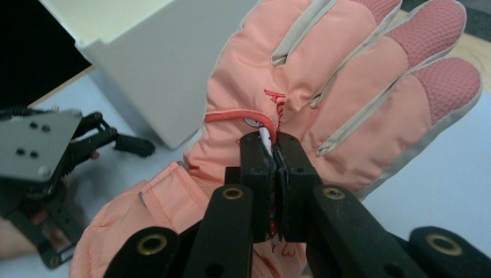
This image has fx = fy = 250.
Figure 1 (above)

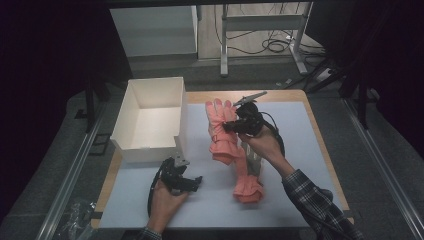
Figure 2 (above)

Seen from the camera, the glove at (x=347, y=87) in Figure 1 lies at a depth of 9.7 centimeters.
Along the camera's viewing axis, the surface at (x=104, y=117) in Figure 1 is 33.4 centimeters out.
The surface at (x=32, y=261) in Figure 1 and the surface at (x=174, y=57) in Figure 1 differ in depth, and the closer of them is the surface at (x=174, y=57) in Figure 1.
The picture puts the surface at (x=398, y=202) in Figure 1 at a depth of 22.4 centimeters.
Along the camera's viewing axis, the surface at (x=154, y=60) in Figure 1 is 20.8 centimeters out.
